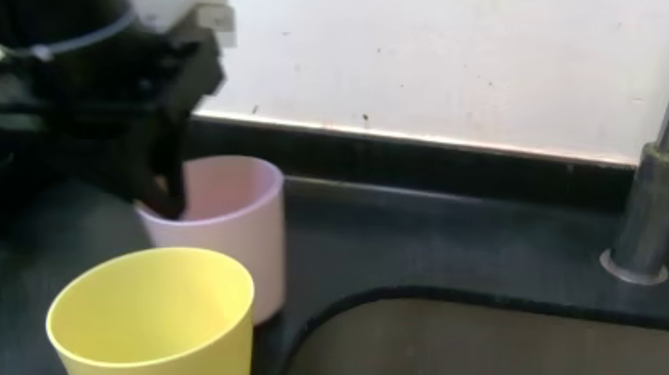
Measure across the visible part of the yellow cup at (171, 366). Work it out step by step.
Physical size ~ 6.6 cm
Edges: (67, 366), (248, 366)
Size in the image = 248 - 67 = 181 px
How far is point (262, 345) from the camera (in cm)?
31.6
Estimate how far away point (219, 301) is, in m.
0.25
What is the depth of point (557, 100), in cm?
45.4
